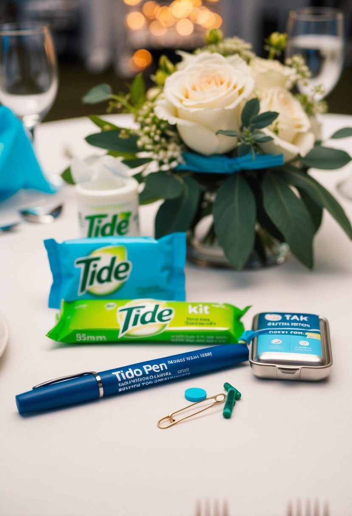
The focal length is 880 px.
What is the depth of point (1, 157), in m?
0.786
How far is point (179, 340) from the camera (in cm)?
57.9
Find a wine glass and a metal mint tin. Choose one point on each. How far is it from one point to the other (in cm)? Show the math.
Wine glass: at (316, 46), depth ≈ 80.8 cm
Metal mint tin: at (290, 346), depth ≈ 54.3 cm
Difference across the image ≈ 25.7 cm
Depth difference = 80.8 - 54.3 = 26.5 cm
Distance = √(difference across the image² + depth difference²) = √(25.7² + 26.5²) = 36.9 cm
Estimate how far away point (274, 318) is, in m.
0.582
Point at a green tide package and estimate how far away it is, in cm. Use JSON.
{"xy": [147, 322], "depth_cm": 58.4}
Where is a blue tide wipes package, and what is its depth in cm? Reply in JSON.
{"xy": [117, 269], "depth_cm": 62.2}
